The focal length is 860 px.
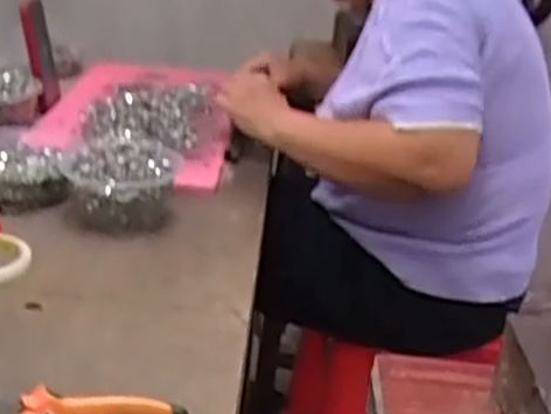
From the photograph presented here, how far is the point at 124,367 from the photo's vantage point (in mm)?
687

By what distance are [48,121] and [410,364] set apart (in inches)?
25.46

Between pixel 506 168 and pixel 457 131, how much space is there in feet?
0.54

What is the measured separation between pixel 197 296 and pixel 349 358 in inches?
23.78

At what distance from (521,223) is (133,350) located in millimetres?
674

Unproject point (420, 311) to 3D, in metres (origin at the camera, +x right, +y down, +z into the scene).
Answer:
(0.205, 0.148, 1.245)

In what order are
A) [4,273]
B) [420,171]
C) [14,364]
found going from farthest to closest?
[420,171] → [4,273] → [14,364]

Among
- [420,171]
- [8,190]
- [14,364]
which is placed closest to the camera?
[14,364]

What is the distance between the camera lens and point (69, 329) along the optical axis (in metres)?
0.73

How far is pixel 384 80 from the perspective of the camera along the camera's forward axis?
1097 millimetres

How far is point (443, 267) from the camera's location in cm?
119.3

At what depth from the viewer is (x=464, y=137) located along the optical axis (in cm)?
109.2

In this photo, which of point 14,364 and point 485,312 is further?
point 485,312

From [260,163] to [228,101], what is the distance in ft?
0.32

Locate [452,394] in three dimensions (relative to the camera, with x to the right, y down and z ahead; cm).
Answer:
(15.1, 16.1, 75.3)

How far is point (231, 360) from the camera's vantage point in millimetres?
696

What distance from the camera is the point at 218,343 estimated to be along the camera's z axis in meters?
0.73

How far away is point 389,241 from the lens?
3.931ft

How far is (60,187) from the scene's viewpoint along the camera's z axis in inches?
36.12

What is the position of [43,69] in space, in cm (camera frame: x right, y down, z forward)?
(-33.4, -19.8, 122.5)

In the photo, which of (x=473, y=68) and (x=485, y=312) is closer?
(x=473, y=68)

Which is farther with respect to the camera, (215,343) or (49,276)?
(49,276)

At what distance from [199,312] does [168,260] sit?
3.78 inches
